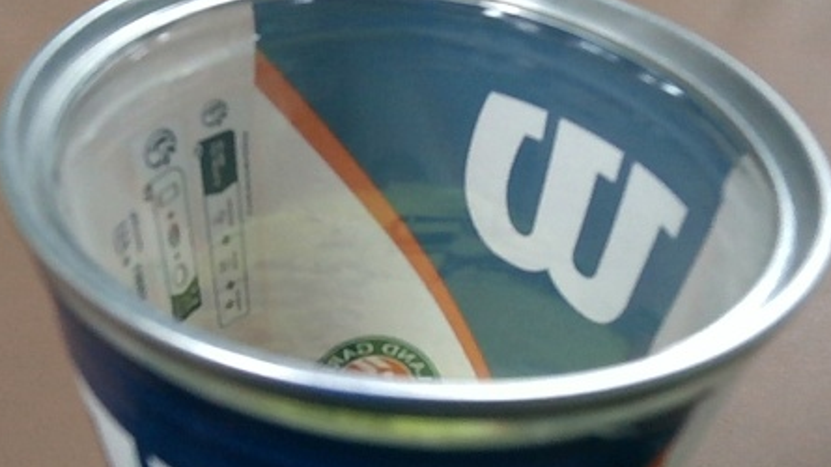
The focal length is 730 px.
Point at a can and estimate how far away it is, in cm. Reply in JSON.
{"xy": [419, 245], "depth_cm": 15.8}
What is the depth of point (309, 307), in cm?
16.2
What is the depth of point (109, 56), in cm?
11.4
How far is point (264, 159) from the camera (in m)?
0.143
